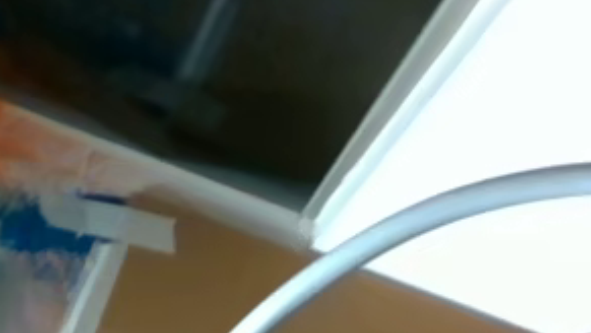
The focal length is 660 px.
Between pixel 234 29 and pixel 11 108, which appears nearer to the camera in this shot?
pixel 234 29

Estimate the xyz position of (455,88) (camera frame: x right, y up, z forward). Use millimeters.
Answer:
(125, 62, 575)

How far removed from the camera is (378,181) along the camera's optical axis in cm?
73.3

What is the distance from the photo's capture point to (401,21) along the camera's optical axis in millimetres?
648

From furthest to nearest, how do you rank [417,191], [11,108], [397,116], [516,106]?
[11,108] > [417,191] > [397,116] > [516,106]

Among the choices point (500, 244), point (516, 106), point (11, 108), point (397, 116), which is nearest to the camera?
point (516, 106)

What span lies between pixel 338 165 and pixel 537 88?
30.1 centimetres

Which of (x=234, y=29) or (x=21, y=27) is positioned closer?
(x=234, y=29)

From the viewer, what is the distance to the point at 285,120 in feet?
2.826

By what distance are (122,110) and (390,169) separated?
0.434 metres

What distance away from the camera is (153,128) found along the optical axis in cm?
95.1

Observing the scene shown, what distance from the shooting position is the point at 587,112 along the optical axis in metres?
0.560

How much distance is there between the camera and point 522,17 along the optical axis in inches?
19.57

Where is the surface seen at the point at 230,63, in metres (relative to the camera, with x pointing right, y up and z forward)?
(-0.082, 0.126, 0.820)

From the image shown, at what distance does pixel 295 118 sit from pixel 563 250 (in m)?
0.327

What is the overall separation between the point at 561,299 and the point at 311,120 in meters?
0.359

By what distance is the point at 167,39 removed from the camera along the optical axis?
2.774ft

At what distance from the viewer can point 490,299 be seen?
90.2cm

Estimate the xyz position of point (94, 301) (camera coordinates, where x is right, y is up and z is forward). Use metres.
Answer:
(-0.261, -0.176, 0.825)

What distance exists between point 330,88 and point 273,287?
0.939 feet

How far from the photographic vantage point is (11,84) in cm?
92.6

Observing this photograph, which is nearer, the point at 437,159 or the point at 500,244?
the point at 437,159

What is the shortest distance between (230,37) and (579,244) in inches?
16.90
